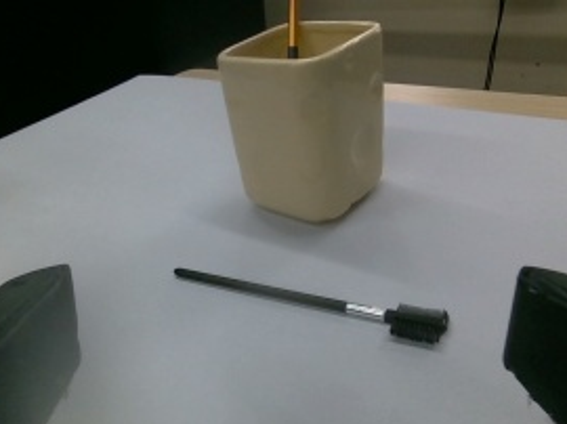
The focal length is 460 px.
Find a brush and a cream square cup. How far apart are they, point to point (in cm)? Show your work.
Brush: at (418, 324), depth ≈ 22.1 cm
Cream square cup: at (303, 101), depth ≈ 25.2 cm
Gap across the image ≈ 12.9 cm
Depth gap = 25.2 − 22.1 = 3.1 cm
Total distance = √(gap across the image² + depth gap²) = √(12.9² + 3.1²) = 13.3 cm
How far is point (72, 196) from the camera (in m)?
0.415
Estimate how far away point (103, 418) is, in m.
0.216
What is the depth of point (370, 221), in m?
0.303
